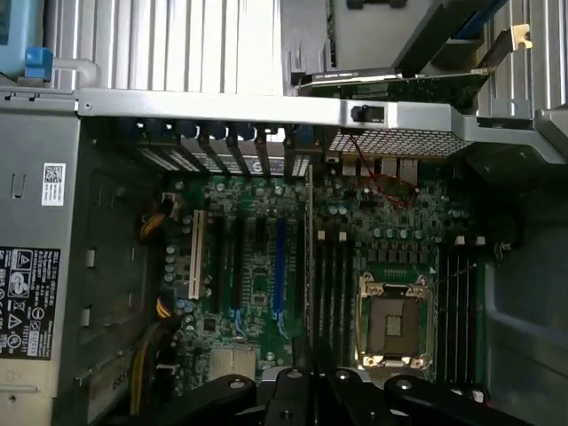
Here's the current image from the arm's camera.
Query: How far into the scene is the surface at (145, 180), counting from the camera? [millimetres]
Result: The surface at (145, 180) sits about 312 millimetres away.
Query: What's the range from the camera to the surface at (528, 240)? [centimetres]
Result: Close to 29.6 centimetres.
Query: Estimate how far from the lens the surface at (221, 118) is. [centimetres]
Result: It's roughly 20.6 centimetres from the lens.
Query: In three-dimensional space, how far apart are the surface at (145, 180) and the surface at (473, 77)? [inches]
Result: My estimate is 11.6 inches.
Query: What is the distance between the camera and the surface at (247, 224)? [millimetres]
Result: The depth is 354 millimetres.
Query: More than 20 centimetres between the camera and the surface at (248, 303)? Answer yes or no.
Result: yes
